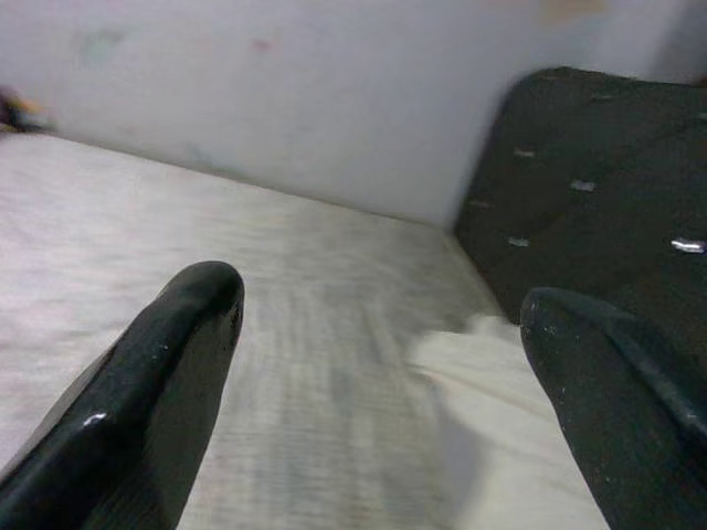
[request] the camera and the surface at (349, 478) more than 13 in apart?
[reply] yes
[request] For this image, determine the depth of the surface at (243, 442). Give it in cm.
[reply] 55.9 cm
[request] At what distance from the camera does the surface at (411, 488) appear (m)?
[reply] 0.570 m
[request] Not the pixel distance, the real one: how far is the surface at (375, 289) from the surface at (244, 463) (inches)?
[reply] 20.2 in
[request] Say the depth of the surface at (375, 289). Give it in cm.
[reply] 98.0 cm
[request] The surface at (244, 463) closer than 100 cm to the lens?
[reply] yes
